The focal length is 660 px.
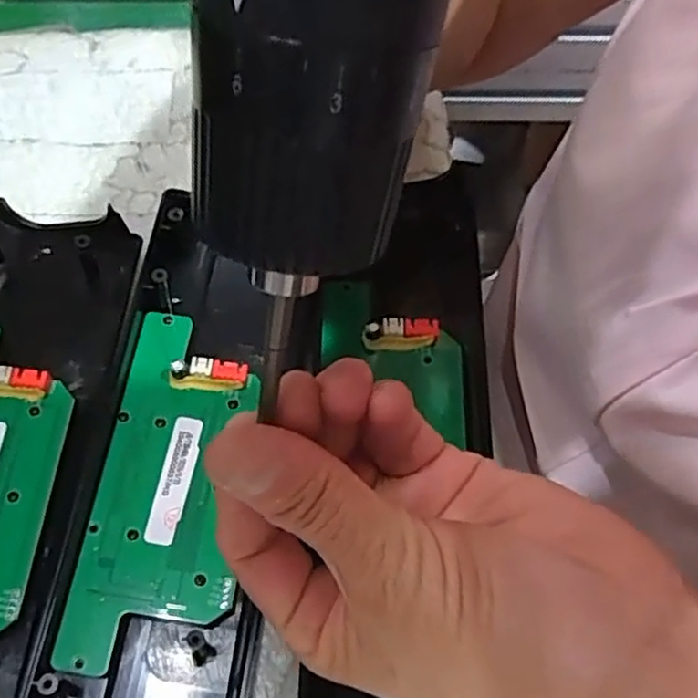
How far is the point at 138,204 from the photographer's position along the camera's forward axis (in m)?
0.308

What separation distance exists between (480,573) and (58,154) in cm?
27.7

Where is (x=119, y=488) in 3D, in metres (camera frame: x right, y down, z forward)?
(-0.083, 0.050, 0.224)

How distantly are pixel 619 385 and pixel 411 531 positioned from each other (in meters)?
0.076

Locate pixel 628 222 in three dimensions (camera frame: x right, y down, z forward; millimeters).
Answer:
(65, -27, 177)

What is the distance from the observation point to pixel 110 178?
314 millimetres

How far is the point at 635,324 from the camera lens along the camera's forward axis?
17.7 centimetres

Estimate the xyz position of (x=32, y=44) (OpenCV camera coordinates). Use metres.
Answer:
(-0.160, -0.147, 0.349)

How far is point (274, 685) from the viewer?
0.679 feet

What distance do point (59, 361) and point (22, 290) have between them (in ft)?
0.130

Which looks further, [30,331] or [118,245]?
[118,245]

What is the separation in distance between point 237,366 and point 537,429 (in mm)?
118

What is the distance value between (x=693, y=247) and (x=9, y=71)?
31.9 cm

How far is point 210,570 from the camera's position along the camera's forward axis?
0.698 feet

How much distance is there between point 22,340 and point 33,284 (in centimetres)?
3.0

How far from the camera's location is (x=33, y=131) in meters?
0.319

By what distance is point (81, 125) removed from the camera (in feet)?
1.072

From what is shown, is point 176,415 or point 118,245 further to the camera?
point 118,245

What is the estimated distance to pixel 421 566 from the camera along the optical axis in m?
0.135

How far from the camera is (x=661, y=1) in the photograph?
18.5cm
